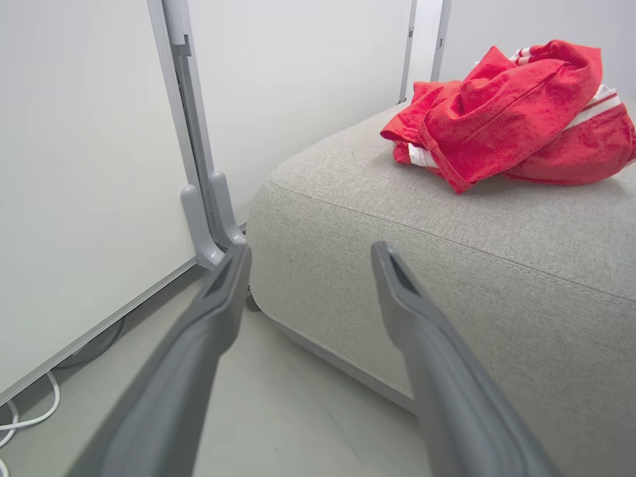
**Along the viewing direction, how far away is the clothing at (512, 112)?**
28.4 cm.

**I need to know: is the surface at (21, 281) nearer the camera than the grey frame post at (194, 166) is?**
Yes.

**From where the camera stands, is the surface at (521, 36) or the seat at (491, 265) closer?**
The seat at (491, 265).

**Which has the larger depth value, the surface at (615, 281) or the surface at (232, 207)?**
The surface at (232, 207).

